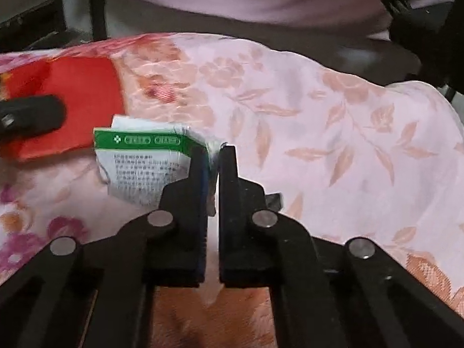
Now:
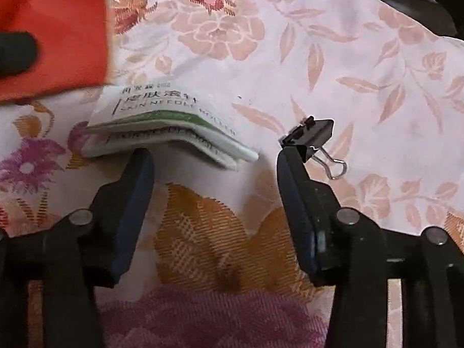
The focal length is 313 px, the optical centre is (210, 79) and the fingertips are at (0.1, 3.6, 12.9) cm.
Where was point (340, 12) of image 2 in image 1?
[286, 87]
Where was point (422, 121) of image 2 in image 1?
[373, 176]
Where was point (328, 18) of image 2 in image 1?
[274, 95]
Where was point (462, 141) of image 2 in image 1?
[417, 186]
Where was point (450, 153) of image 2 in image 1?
[405, 199]
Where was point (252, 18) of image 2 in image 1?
[202, 107]
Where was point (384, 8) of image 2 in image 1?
[327, 74]
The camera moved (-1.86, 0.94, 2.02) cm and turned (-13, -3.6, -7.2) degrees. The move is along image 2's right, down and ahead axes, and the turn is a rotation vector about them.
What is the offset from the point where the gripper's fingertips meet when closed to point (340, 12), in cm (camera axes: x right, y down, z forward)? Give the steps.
Match in image 1: (286, 87)
Lens distortion: too large to triangulate
Estimated depth ≈ 20.3 cm
Right of the camera ≈ 9.2 cm
Down from the camera ≈ -4.7 cm
Offset = (right, down, depth) - fingertips = (9.2, -4.7, 20.3) - (0.1, 3.6, 12.9) = (9.1, -8.3, 7.4) cm
If I closed now, would that point be between the fingertips? no
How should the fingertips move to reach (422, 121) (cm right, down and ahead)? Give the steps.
Match in image 1: (373, 176)
Lens distortion: too large to triangulate
Estimated depth ≈ 15.1 cm
Right of the camera ≈ 12.4 cm
Down from the camera ≈ 2.5 cm
Offset = (right, down, depth) - fingertips = (12.4, 2.5, 15.1) - (0.1, 3.6, 12.9) = (12.3, -1.1, 2.2) cm
If I closed now, would that point be between the fingertips? no
